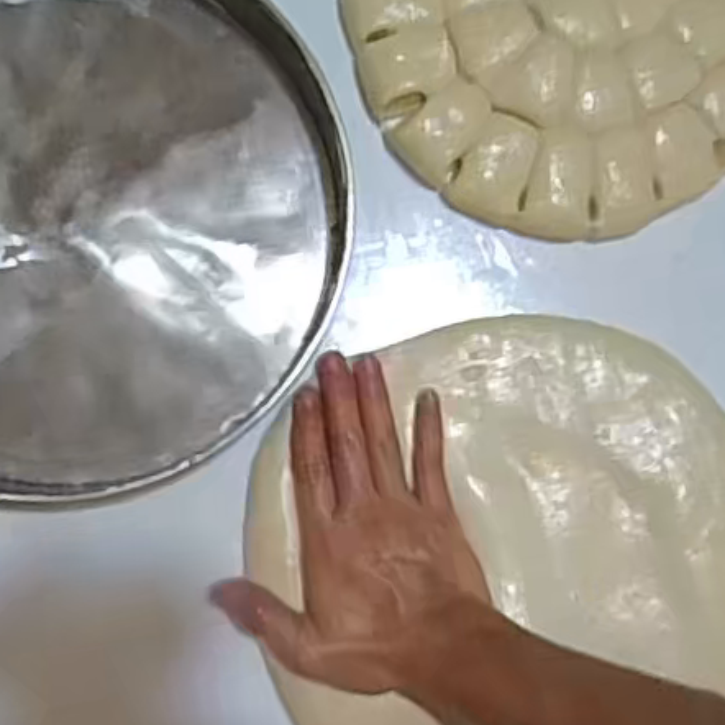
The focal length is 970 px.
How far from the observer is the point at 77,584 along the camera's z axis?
1.820 feet

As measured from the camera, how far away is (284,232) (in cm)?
58.6

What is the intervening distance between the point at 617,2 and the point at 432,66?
0.404 feet

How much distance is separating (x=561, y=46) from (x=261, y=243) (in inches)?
8.49

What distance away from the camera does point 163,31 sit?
1.899 ft

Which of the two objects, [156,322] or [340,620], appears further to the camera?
[156,322]

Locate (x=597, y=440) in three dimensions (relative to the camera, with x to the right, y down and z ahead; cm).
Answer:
(13.8, 4.6, 56.9)

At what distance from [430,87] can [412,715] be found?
14.32 inches

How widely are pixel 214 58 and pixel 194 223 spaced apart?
9.9cm

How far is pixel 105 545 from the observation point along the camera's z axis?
556 millimetres

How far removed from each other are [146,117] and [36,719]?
35.1 centimetres

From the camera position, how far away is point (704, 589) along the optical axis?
56.4 centimetres

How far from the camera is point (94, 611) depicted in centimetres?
55.4

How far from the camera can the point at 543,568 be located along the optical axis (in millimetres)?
562

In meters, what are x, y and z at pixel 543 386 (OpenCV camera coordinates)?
(0.107, 0.014, 0.571)

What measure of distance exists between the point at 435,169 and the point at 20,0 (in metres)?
0.264

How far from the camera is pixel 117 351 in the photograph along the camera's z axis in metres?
0.572

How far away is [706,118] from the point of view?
1.944 ft

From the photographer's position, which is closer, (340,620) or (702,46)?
(340,620)

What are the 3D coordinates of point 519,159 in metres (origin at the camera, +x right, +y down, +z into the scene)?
(0.094, -0.122, 0.581)
